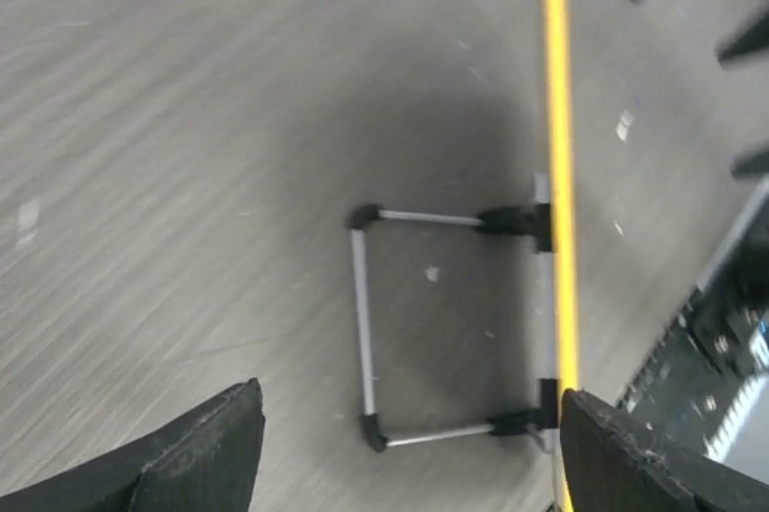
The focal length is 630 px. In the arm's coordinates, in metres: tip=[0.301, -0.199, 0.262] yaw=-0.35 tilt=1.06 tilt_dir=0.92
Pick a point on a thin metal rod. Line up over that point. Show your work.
Thin metal rod: at (357, 234)
Spot straight below the gripper: (216, 391)
Gap right in the picture ≈ 0.086 m
Gap up in the picture ≈ 0.100 m
Picture right, in the arm's axes = (cos(yaw), sin(yaw)) = (cos(-0.35), sin(-0.35)) = (0.939, -0.343)
Picture up, in the arm's axes = (-sin(yaw), cos(yaw)) = (0.343, 0.939)
Move = gap right · picture right + gap up · picture up = 0.086 · (0.939, -0.343) + 0.100 · (0.343, 0.939) = (0.115, 0.064) m
New position = tip + move = (0.301, -0.199) + (0.115, 0.064) = (0.416, -0.135) m
Distance to move = √(0.115² + 0.064²) = 0.132 m
Lined up before the move (within 0.02 m)? 0.132 ≥ 0.02, so no
